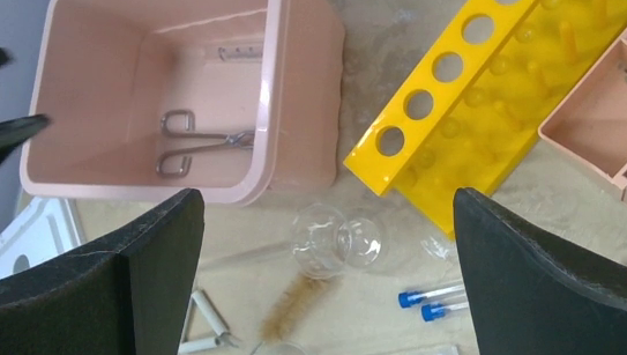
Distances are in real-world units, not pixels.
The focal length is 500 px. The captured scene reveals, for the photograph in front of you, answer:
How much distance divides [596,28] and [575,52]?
1.10 inches

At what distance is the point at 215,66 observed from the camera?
56.3cm

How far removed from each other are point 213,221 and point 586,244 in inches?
13.97

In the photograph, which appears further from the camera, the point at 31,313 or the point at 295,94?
the point at 295,94

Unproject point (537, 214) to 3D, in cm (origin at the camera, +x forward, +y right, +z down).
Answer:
(37.6, 17.0, 2.8)

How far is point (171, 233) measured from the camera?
0.121 m

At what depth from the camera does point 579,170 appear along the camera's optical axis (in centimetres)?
35.3

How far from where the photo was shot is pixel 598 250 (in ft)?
1.155

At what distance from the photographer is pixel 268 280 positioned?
19.46 inches

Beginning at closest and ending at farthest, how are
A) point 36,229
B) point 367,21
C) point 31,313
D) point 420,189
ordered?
point 31,313 < point 420,189 < point 367,21 < point 36,229

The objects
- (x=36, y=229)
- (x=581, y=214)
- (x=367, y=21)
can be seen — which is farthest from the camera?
(x=36, y=229)

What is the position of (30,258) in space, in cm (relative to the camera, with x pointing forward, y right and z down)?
(67.8, -37.2, 10.6)

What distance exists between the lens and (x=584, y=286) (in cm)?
7.6

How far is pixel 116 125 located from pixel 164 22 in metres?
0.124

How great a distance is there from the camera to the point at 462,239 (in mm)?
137

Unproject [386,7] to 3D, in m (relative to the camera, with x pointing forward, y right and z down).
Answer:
(0.466, 0.069, -0.162)

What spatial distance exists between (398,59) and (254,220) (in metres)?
0.213

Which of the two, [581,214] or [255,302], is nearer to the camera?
[581,214]

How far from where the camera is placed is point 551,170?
0.374 meters

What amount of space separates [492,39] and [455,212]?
0.213 metres

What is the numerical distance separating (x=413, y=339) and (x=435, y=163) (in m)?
0.144

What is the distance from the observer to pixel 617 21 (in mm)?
350

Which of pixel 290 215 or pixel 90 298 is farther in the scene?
pixel 290 215
